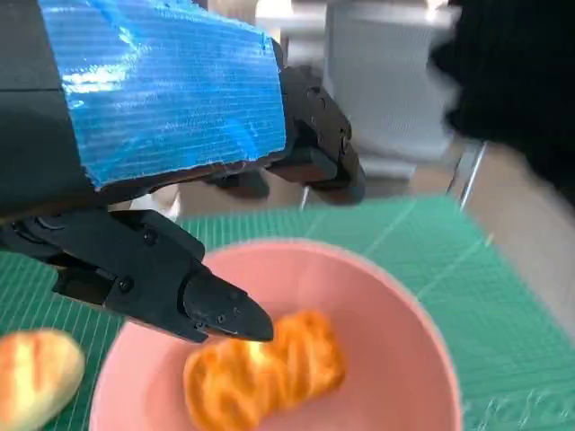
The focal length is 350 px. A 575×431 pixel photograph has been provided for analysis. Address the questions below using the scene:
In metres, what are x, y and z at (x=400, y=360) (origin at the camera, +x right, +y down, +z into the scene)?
(0.078, 0.098, 0.239)

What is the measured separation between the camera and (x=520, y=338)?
31.5 centimetres

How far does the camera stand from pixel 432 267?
37.7cm

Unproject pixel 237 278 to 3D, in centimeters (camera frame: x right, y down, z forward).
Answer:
(-3.7, 4.7, 27.1)

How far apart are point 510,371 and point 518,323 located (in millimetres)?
53

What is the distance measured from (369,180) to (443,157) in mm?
577

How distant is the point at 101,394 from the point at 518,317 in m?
0.351

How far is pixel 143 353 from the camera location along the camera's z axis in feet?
0.712

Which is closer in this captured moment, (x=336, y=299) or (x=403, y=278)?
(x=336, y=299)

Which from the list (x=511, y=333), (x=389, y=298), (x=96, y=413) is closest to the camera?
(x=96, y=413)

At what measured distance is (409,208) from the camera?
449mm

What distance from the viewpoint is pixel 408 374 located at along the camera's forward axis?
0.230 m

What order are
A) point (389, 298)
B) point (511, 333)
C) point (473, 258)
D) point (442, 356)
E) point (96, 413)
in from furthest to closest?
point (473, 258) > point (511, 333) > point (389, 298) > point (442, 356) > point (96, 413)

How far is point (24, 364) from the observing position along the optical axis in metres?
0.233

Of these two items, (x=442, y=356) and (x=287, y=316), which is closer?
(x=442, y=356)

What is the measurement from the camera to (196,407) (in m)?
0.221

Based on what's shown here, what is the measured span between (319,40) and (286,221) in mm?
745

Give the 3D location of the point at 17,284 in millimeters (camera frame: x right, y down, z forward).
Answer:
(-273, 68, 354)

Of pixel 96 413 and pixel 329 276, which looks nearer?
pixel 96 413

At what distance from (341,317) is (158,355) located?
13.8cm

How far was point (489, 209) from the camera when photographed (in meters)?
1.559

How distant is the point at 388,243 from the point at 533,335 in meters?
0.157

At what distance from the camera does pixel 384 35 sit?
80.2cm
